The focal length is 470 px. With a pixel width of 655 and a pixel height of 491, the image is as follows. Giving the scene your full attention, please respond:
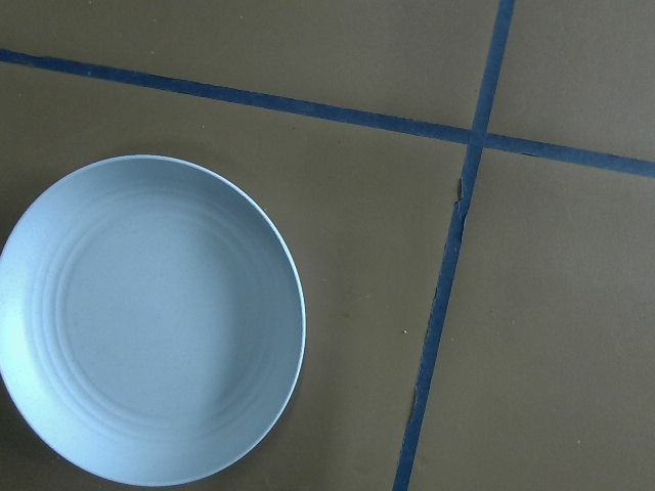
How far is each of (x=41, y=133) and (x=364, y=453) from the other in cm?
33.7

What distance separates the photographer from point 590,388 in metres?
0.320

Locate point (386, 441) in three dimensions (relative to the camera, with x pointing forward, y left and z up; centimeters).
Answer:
(33.5, -4.2, -14.0)

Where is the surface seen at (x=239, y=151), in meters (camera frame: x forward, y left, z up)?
(0.341, 0.063, 0.066)

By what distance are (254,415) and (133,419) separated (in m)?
0.091

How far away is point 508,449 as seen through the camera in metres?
0.326

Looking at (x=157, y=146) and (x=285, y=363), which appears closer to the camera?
(x=285, y=363)

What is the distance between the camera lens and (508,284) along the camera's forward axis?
1.061ft

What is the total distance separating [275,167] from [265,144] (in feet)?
0.058

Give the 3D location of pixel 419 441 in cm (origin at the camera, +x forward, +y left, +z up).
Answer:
(33.3, -6.4, -13.9)

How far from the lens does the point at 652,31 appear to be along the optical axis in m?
0.310

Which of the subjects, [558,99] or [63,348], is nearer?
[558,99]

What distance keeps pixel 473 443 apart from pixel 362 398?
0.269 ft

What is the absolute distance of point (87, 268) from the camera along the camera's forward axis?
0.341 meters

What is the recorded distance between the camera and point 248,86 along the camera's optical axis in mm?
339

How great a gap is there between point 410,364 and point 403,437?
0.171ft

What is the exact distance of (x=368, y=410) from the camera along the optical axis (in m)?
0.336

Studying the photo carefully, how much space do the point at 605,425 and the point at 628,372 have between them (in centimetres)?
3.9

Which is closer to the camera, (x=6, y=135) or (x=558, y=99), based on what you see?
(x=558, y=99)

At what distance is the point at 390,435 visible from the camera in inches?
13.17

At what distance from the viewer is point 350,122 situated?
13.05 inches
